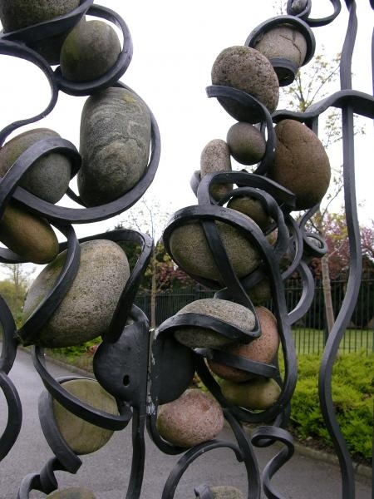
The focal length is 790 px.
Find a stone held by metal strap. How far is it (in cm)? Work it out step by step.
Position in the image: (246, 80)
Endpoints: (226, 48), (270, 112)
Size in the image = √((270 - 226)² + (112 - 48)²) = 78 px
True size ≈ 16.0 cm
Distance = focal length · true size / size in the image = 790 · 16.0 / 78 = 162.1 cm
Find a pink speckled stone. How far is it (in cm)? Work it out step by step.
Position in the image: (252, 348)
Endpoints: (223, 378), (276, 321)
Size in the image = √((276 - 223)² + (378 - 321)²) = 78 px
True size ≈ 15.1 cm
Distance = focal length · true size / size in the image = 790 · 15.1 / 78 = 152.9 cm
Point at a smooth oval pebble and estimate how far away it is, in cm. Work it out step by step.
Position in the image: (112, 145)
Endpoints: (101, 204), (123, 88)
Size in the image = √((123 - 101)² + (204 - 88)²) = 118 px
True size ≈ 21.2 cm
Distance = focal length · true size / size in the image = 790 · 21.2 / 118 = 141.9 cm
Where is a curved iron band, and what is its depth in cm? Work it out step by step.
Position in the image: (275, 292)
Endpoints: (217, 207), (293, 390)
Size in the image = √((293 - 217)² + (390 - 207)²) = 198 px
True size ≈ 38.5 cm
Distance = focal length · true size / size in the image = 790 · 38.5 / 198 = 153.6 cm
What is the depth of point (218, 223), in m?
1.551
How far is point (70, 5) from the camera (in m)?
1.405
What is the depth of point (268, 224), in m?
1.669
